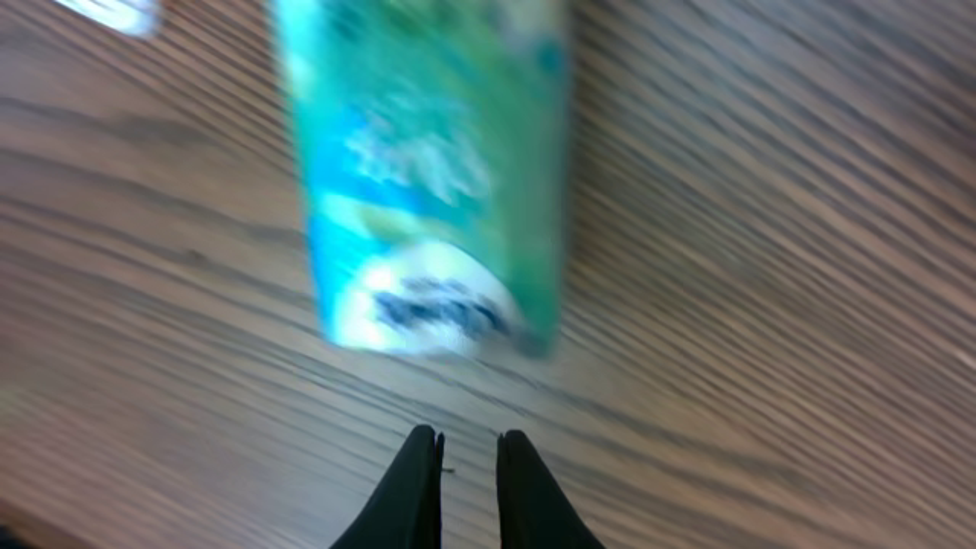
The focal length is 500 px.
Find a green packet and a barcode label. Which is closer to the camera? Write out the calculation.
Green packet: pixel (429, 78), depth: about 7.9 cm
Barcode label: pixel (138, 22), depth: about 10.9 cm
Compare the depths: 7.9 < 10.9
Answer: green packet
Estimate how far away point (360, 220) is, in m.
0.092
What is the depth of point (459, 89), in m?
0.079
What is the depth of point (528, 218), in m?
0.088
